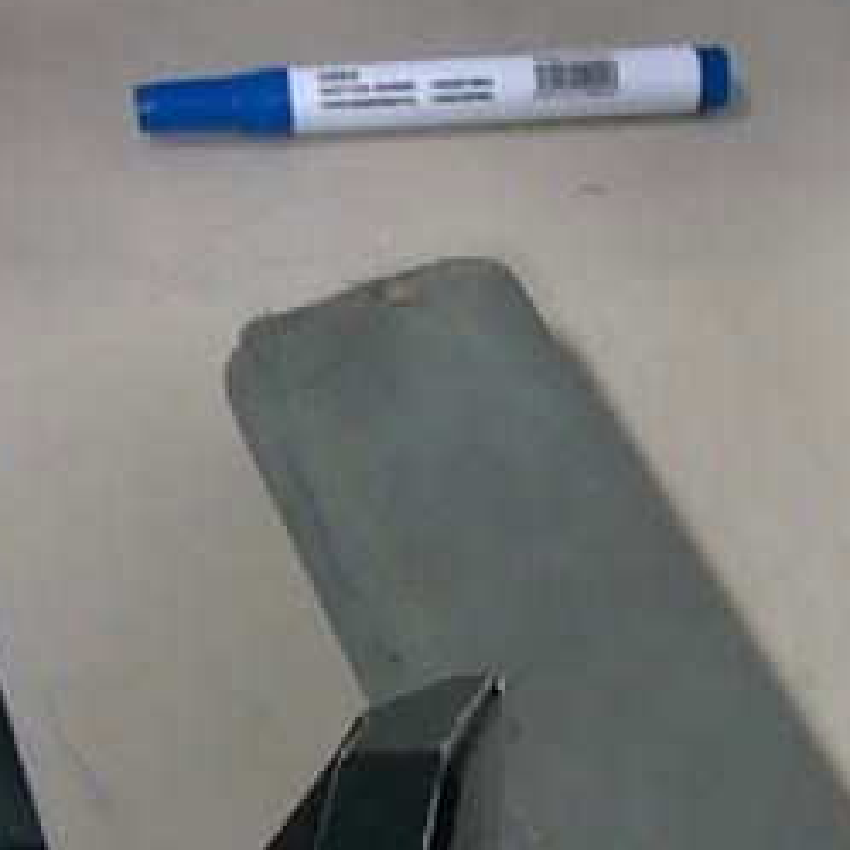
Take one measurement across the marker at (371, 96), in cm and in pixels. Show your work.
Actual span ≈ 12.2 cm
Edges: (134, 108), (728, 78)
Span in pixels = sqrt((728 - 134)^2 + (108 - 78)^2) = 595 px
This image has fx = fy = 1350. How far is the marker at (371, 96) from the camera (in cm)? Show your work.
Distance = focal length * actual span / span in pixels = 1350 * 12.2 / 595 = 27.7 cm
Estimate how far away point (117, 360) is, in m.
0.25
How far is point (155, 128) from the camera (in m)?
0.27
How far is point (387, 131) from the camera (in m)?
0.28
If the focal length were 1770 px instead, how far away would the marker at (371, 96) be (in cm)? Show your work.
Distance = focal length * actual span / span in pixels = 1770 * 12.2 / 595 = 36.3 cm
